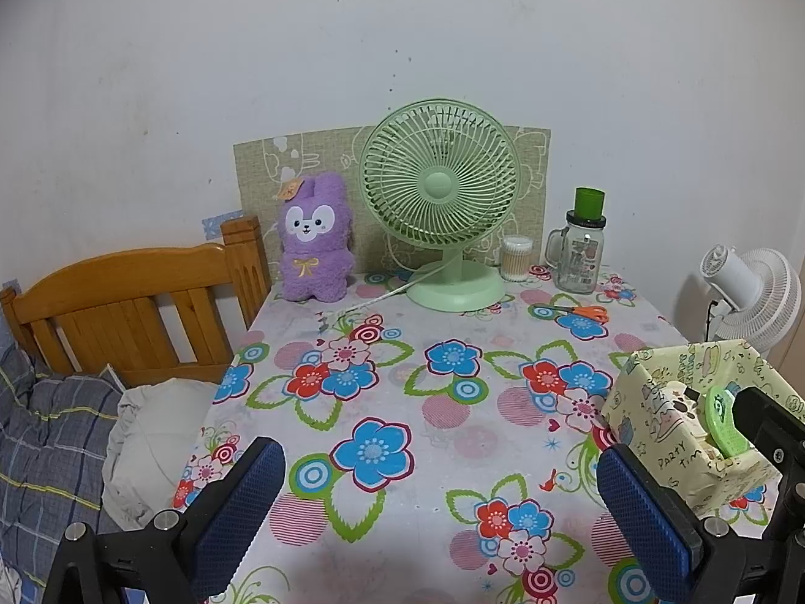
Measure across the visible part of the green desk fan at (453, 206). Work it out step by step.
Actual size ≈ 20.3 cm
Opposite edges: (361, 193), (508, 214)
Apparent size = √((508 - 361)² + (214 - 193)²) = 148 px
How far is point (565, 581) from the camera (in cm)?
24.1
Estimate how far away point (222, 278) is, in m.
0.65
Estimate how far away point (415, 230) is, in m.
0.50
